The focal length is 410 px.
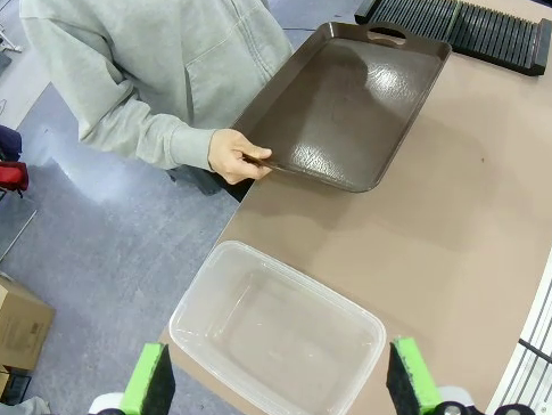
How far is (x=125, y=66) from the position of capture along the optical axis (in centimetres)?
69.5

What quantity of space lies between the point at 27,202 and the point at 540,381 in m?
2.79

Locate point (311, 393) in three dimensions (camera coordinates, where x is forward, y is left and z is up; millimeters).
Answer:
(658, -60, -320)

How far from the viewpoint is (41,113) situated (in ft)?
8.94

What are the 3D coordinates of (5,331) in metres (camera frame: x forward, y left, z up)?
(1.641, 1.323, -0.587)

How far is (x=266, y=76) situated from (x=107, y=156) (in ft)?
5.76

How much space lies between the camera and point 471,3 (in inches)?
35.16

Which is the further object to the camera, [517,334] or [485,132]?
[485,132]

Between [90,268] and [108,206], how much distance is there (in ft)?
1.15

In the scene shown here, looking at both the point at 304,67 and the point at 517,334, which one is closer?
the point at 517,334

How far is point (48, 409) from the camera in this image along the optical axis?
169.3 centimetres

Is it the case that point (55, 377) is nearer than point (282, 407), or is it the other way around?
point (282, 407)

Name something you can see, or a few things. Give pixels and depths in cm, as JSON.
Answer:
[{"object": "box", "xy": [277, 336], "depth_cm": 71.7}]

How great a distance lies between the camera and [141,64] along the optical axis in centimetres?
68.4

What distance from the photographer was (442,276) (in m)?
0.68

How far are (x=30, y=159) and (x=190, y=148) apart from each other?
2.47 meters

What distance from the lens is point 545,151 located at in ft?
2.33

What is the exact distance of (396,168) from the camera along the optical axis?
0.79 metres
